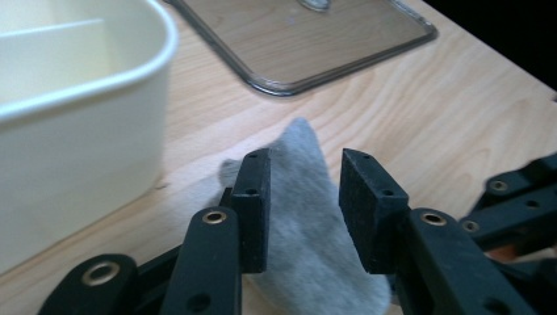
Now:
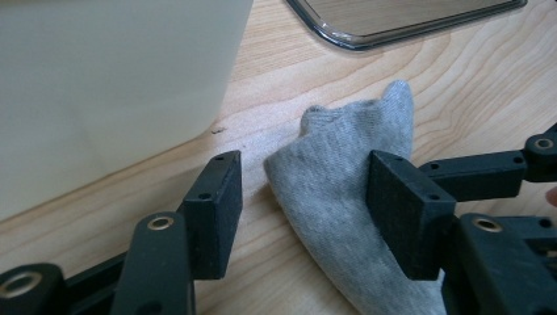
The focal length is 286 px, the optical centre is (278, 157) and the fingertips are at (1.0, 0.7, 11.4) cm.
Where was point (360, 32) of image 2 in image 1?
[291, 79]
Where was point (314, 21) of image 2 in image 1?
[247, 75]
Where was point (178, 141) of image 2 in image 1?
[123, 201]
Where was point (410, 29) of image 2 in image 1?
[336, 71]
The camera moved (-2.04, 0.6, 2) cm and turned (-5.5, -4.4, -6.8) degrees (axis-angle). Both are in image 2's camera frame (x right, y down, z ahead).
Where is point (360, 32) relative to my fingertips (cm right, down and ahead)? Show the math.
In image 1: (291, 79)
Lens distortion: small
With the camera's turn undone = (291, 79) rotated by (5.5, 4.4, 6.8) degrees = (325, 51)
Shift in x = 325 - 360 = -35 px
Pixels from centre = 325 - 278 = 47 px
Depth = (focal length * move right - pixels from centre * move ahead) / shift = (286 * (-2.04) - 47 * 2) / (-35) = (-583.44 - 94) / (-35) = -677.44 / (-35) = 19.4 cm
Right of the camera ~ 5.6 cm
Down from the camera ~ -8.6 cm
Offset = (right, down, depth) - fingertips = (5.6, -8.6, 19.4) - (1.0, 0.7, 11.4) = (4.6, -9.3, 8.0) cm
Between the fingers? no
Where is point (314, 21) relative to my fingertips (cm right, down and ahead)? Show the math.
In image 1: (247, 75)
Lens distortion: small
With the camera's turn undone = (247, 75) rotated by (5.5, 4.4, 6.8) degrees = (280, 43)
Shift in x = 280 - 314 = -34 px
Pixels from centre = 280 - 278 = 2 px
Depth = (focal length * move right - pixels from centre * move ahead) / shift = (286 * (-2.04) - 2 * 2) / (-34) = (-583.44 - 4) / (-34) = -587.44 / (-34) = 17.3 cm
Right of the camera = (x - centre x) * depth / focal length = (314 - 278) * 17.3 / 286 = 2.2 cm
Down from the camera = (y - centre y) * depth / focal length = (21 - 157) * 17.3 / 286 = -8.2 cm
Offset = (right, down, depth) - fingertips = (2.2, -8.2, 17.3) - (1.0, 0.7, 11.4) = (1.2, -8.9, 5.9) cm
Between the fingers? no
